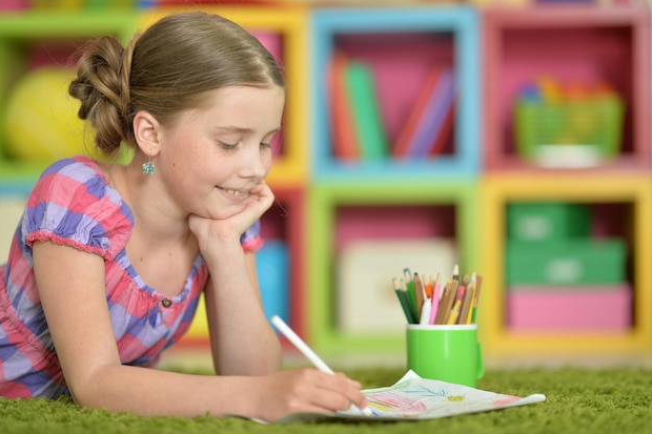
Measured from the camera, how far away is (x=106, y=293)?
115 cm

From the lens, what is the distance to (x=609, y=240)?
273cm

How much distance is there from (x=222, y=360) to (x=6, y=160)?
174cm

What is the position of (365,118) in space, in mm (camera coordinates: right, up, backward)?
(109, 273, -2603)

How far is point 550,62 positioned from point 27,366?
204 centimetres

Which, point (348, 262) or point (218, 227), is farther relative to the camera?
point (348, 262)

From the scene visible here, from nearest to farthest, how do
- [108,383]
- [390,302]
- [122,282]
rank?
1. [108,383]
2. [122,282]
3. [390,302]

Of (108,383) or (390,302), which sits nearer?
(108,383)

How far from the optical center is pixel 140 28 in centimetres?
123

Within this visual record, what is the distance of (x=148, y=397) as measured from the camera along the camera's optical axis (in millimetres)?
963

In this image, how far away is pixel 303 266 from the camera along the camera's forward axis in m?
2.55

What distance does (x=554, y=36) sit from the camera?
9.20 feet

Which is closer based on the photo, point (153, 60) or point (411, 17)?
point (153, 60)

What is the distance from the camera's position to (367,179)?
2.54 meters

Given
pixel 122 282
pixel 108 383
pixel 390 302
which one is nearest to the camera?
pixel 108 383

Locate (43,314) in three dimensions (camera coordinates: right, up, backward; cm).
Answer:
(-35, -12, -118)

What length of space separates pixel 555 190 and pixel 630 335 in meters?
0.43

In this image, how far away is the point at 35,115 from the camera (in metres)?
2.61

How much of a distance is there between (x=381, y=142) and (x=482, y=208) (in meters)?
0.34

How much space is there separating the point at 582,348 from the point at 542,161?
1.66 feet

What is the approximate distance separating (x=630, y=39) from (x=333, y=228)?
3.33ft

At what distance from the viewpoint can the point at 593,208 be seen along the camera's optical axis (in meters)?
2.75

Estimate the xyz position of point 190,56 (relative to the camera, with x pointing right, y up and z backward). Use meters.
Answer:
(-0.16, 0.19, -1.10)
